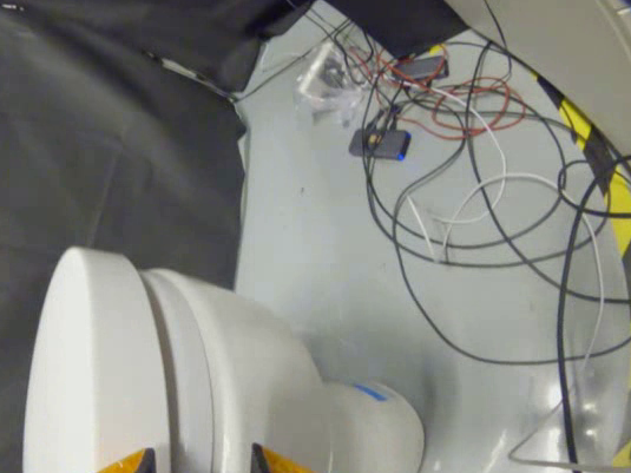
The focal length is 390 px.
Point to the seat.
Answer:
(179, 339)

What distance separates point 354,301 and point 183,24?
985 mm

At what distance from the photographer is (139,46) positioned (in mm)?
884

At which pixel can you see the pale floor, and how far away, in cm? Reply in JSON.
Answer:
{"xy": [316, 221], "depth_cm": 70.2}

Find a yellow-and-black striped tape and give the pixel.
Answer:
(625, 230)

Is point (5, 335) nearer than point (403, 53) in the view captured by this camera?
Yes

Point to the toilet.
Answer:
(269, 374)

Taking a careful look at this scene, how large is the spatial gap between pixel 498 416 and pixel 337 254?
0.378 metres

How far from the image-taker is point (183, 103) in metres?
0.949

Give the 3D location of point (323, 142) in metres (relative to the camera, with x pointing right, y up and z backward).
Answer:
(0.025, 0.218, -0.766)

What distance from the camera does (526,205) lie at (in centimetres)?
42.5

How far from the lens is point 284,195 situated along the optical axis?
80.2 centimetres

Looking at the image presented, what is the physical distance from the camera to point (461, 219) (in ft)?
1.595

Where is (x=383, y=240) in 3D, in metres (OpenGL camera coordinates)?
(0.103, -0.003, -0.574)

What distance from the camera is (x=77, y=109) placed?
0.708m

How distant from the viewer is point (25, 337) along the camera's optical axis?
0.490m

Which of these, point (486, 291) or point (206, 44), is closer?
point (486, 291)

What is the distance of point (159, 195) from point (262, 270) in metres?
0.299

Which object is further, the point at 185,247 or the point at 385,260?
the point at 185,247

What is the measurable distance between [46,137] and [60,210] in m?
0.198

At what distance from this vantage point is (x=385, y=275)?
0.550 meters
